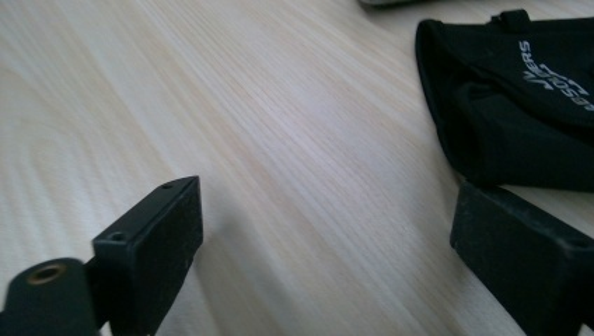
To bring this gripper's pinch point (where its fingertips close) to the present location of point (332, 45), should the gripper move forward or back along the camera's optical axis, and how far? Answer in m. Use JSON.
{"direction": "forward", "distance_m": 0.029}

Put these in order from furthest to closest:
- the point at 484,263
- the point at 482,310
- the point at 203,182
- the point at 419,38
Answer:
the point at 419,38 → the point at 203,182 → the point at 482,310 → the point at 484,263

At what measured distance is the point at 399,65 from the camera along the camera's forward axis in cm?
13.5

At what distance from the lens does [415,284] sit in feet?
0.312

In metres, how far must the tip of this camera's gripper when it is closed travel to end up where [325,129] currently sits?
0.024

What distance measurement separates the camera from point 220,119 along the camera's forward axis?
12.4cm

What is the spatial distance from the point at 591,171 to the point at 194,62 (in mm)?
153

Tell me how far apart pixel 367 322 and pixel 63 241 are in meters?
0.104

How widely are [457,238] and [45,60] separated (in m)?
0.189

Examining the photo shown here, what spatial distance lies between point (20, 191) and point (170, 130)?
58 millimetres

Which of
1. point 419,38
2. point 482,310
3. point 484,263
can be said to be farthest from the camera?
point 419,38

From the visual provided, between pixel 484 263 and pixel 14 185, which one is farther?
pixel 14 185

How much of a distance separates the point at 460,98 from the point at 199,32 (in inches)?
4.69

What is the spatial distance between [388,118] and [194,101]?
8.1 cm

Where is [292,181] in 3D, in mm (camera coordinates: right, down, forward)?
(-2, 5, 112)

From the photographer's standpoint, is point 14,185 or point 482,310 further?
point 14,185

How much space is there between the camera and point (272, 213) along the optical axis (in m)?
0.106

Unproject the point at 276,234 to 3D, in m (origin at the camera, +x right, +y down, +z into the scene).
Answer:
(-0.007, 0.023, 0.103)

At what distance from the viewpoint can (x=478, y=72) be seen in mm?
115

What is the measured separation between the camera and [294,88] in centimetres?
13.0

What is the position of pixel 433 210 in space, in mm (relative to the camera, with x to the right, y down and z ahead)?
(48, 15, 106)

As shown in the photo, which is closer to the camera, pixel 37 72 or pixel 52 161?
pixel 52 161

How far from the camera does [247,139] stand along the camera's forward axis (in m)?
0.120

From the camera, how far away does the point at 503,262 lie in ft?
0.212

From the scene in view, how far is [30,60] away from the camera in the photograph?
0.464 feet

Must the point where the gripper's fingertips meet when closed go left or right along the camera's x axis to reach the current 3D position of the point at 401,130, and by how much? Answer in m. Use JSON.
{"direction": "right", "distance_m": 0.033}

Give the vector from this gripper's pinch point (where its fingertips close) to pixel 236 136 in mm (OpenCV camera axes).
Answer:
(-33, -19, 8)
